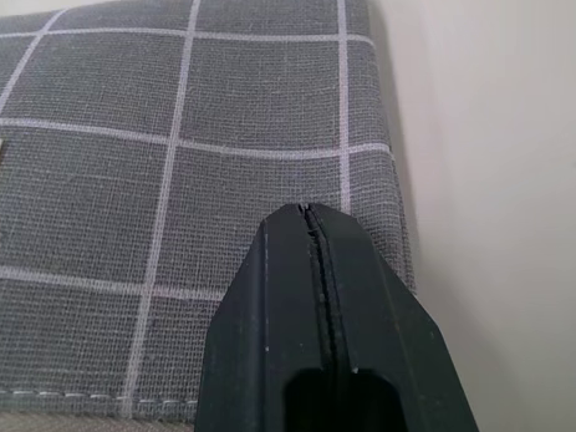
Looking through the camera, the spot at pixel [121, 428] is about 8 centimetres away.
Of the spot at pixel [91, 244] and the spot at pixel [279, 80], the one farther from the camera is the spot at pixel [279, 80].
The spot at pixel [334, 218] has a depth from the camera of 9 centimetres.
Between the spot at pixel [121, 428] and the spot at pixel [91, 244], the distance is 3 centimetres.
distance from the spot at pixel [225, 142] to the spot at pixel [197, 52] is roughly 3 centimetres
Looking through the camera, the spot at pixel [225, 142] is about 11 centimetres away.
